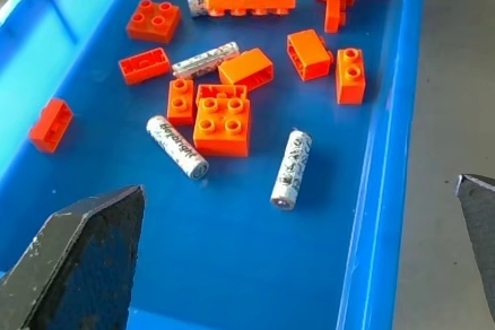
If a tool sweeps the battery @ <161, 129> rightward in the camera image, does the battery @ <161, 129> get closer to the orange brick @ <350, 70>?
yes

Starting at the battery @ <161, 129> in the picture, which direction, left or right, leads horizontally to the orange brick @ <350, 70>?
right

